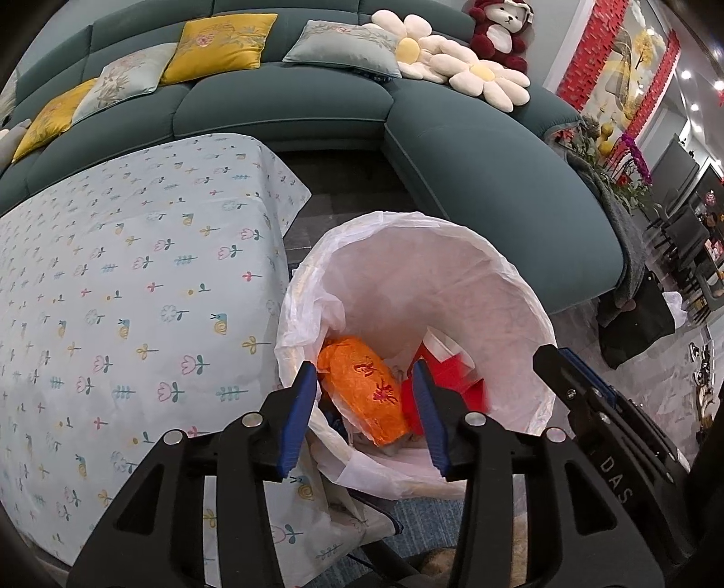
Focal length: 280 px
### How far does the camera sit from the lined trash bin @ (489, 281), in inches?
11.1

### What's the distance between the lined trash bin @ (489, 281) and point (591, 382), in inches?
7.7

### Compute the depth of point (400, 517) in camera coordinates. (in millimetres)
465

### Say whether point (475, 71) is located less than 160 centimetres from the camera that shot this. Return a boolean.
True

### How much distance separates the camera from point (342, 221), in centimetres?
91.6

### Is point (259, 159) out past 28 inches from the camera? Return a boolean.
False

